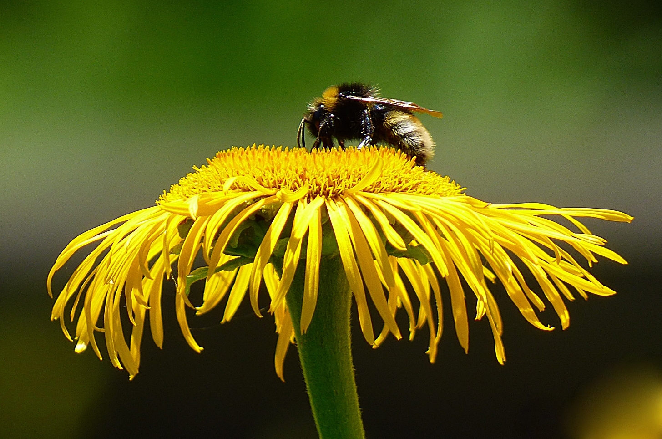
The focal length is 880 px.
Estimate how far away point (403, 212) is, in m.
0.094
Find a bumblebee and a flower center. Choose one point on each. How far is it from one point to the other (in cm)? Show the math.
Bumblebee: at (366, 120), depth: about 12.0 cm
Flower center: at (310, 171), depth: about 9.8 cm
Offset across the image: about 1.1 cm
Depth offset = 12.0 - 9.8 = 2.2 cm
Distance = sqrt(offset across the image^2 + depth offset^2) = sqrt(1.1^2 + 2.2^2) = 2.5 cm
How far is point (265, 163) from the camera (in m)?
0.099
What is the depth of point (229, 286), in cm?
12.3
